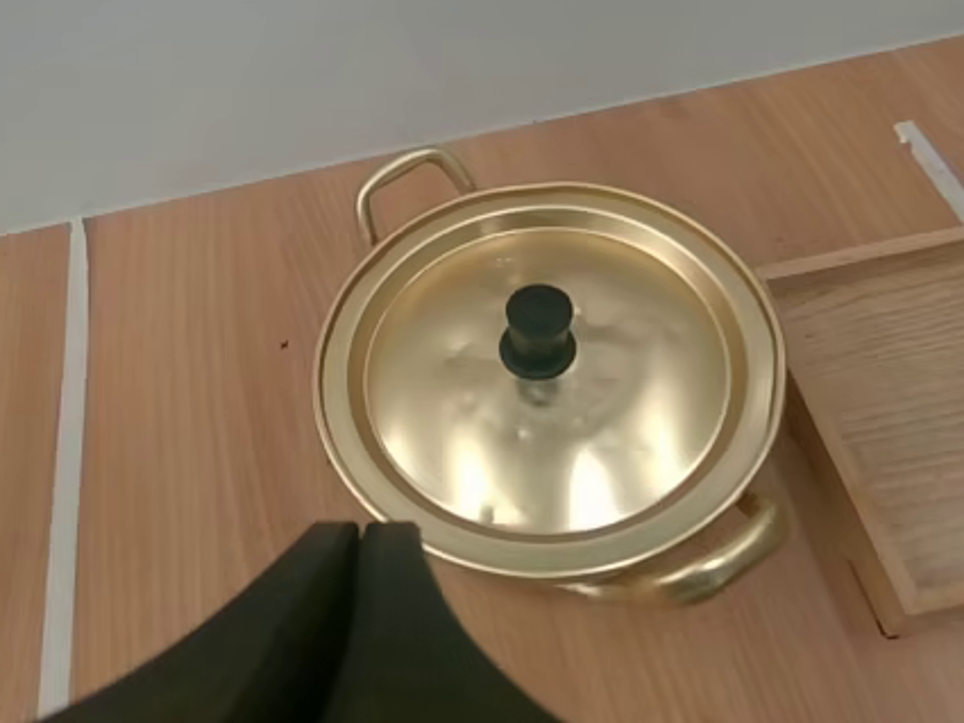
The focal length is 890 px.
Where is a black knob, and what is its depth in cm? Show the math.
Pixel: (536, 347)
Opposite edges: (537, 284), (537, 379)
Span in the image = 379 - 284 = 95 px
Real span ≈ 3.4 cm
Distance = focal length · real span / span in the image = 890 · 3.4 / 95 = 31.9 cm
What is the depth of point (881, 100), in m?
0.48
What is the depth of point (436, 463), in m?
0.30
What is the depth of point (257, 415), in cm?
40.5
